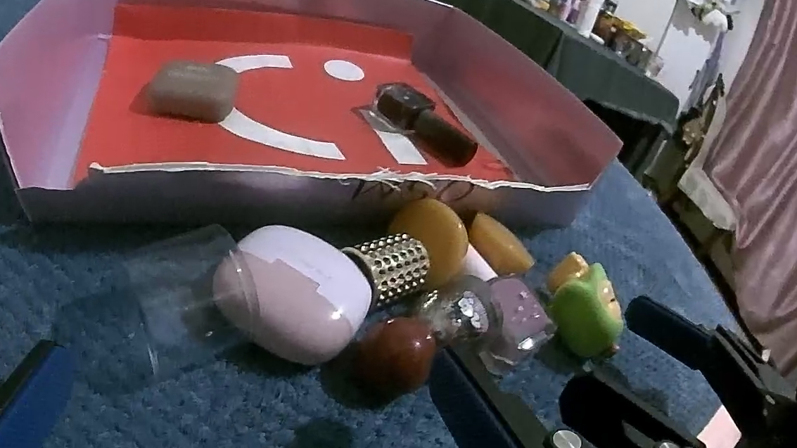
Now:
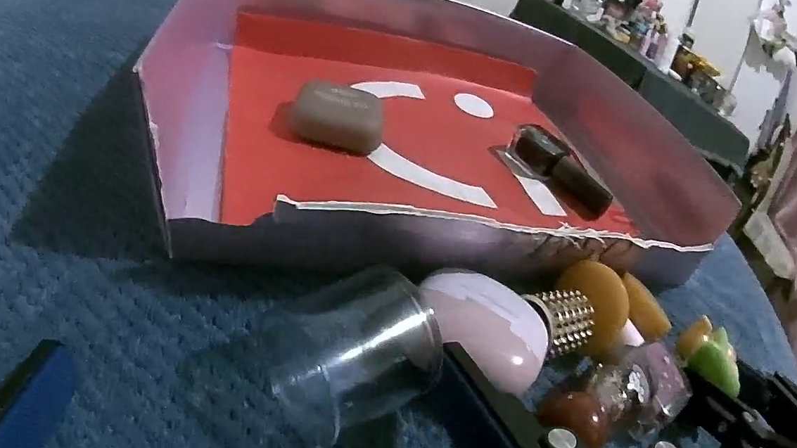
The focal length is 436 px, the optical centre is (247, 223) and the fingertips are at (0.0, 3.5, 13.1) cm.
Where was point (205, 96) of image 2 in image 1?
[77, 82]
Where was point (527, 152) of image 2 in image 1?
[389, 109]
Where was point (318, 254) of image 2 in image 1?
[156, 210]
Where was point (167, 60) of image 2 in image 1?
[21, 56]
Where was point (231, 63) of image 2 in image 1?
[107, 51]
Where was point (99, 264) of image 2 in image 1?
out of view
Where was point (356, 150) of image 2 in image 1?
[207, 118]
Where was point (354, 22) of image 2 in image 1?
[232, 4]
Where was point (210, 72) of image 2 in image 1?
[87, 61]
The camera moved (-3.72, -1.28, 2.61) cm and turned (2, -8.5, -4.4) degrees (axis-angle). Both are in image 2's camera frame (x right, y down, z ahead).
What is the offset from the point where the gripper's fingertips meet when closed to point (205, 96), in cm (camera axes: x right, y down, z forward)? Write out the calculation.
Same point in image 1: (77, 82)
Lens distortion: too large to triangulate
Depth ~ 22.6 cm
Right of the camera ~ -2.3 cm
Down from the camera ~ -6.8 cm
Offset = (right, down, depth) - fingertips = (-2.3, -6.8, 22.6) - (0.0, 3.5, 13.1) = (-2.3, -10.3, 9.5) cm
Between the fingers? no
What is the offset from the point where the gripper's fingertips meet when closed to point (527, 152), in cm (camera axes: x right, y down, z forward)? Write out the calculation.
Same point in image 1: (389, 109)
Lens distortion: too large to triangulate
Depth ~ 22.9 cm
Right of the camera ~ 17.5 cm
Down from the camera ~ -4.4 cm
Offset = (right, down, depth) - fingertips = (17.5, -4.4, 22.9) - (0.0, 3.5, 13.1) = (17.5, -7.9, 9.8) cm
Between the fingers? no
